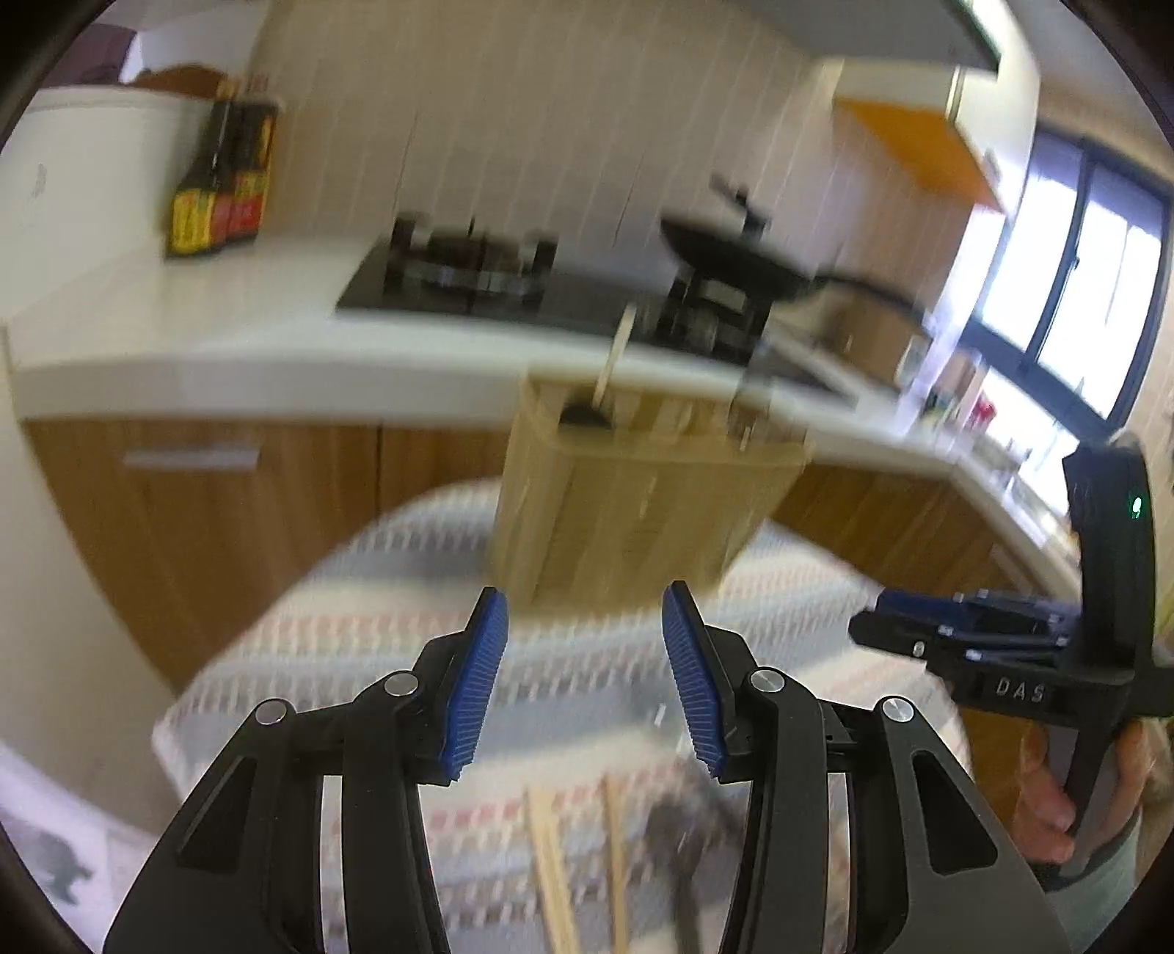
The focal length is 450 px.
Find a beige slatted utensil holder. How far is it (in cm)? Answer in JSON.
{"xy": [642, 505], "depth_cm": 24.1}
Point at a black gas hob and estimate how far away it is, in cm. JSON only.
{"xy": [548, 306], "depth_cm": 48.4}
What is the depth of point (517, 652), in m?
0.265
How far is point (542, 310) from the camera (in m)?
0.459
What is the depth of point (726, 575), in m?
0.374
